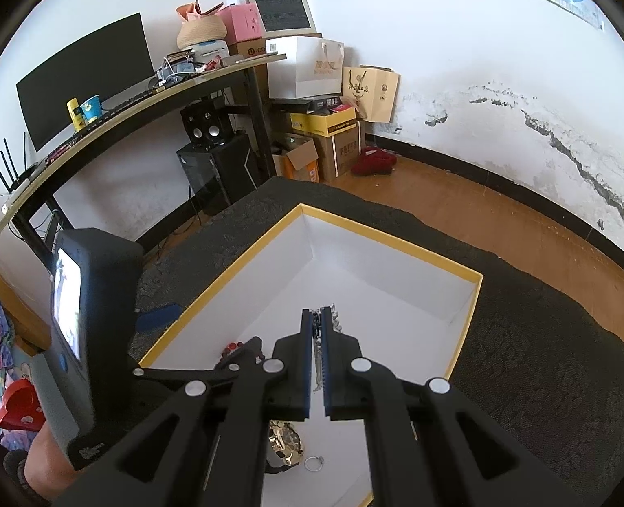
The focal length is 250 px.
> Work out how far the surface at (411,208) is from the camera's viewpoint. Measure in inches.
45.3 inches.
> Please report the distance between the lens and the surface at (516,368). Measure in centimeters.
22.1 centimeters.
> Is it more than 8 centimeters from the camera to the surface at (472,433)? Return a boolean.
False
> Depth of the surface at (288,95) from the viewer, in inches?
41.6 inches.
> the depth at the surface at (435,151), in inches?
51.6 inches.
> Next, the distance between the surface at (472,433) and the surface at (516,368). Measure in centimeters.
31.0 centimeters.
